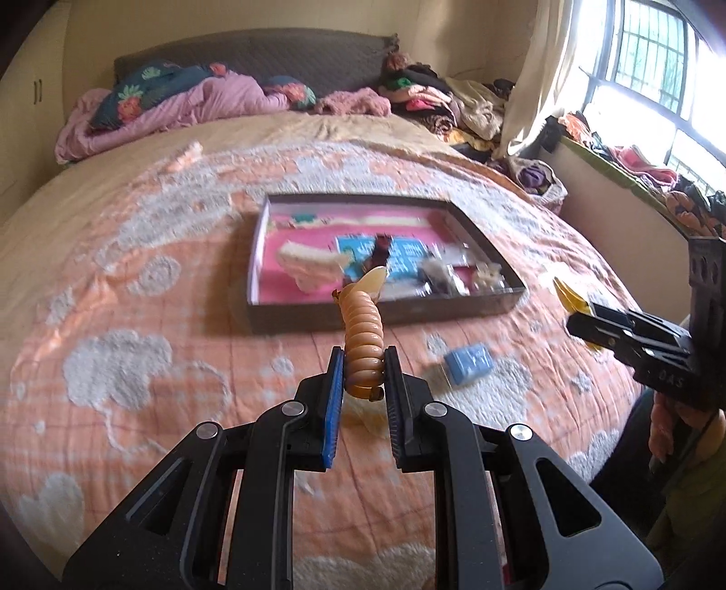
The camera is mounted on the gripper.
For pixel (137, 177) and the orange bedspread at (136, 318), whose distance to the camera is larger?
Pixel (137, 177)

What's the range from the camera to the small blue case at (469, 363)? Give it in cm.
23.1 centimeters

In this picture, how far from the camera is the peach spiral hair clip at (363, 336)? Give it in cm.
11.9 centimeters

